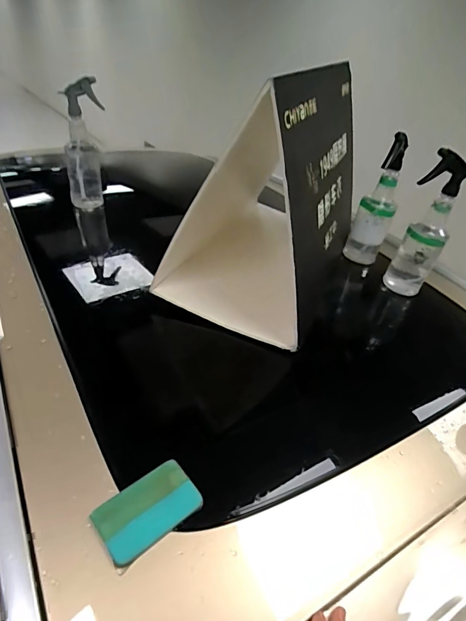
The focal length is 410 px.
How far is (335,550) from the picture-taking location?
503 mm

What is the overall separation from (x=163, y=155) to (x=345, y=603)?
1592 millimetres

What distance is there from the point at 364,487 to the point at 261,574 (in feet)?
0.62

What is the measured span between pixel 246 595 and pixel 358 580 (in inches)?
5.31

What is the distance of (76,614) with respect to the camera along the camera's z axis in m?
0.42

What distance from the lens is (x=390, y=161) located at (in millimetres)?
925

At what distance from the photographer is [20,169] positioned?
1700 mm

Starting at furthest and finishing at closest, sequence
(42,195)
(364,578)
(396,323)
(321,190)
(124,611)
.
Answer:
(42,195)
(396,323)
(321,190)
(364,578)
(124,611)

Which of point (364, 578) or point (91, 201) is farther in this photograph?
point (91, 201)

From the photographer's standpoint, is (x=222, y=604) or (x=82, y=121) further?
(x=82, y=121)

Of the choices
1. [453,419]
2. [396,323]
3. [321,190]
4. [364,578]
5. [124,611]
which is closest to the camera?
[124,611]

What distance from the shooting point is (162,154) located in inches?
65.11

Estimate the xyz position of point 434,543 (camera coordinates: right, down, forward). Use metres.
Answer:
(0.264, 0.305, 0.536)

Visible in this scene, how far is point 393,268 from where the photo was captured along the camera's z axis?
1002 mm

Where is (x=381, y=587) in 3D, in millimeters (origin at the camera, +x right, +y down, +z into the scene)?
(174, 324, 480)

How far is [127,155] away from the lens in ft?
5.38

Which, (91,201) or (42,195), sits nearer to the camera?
(91,201)

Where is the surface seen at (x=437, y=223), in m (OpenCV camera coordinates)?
(0.458, -0.194, 0.914)

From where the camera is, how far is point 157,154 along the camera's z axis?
5.424ft

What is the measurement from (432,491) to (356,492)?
0.12m

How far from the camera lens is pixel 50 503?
520 mm

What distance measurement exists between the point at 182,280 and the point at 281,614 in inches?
22.81

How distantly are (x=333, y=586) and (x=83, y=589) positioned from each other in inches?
10.98
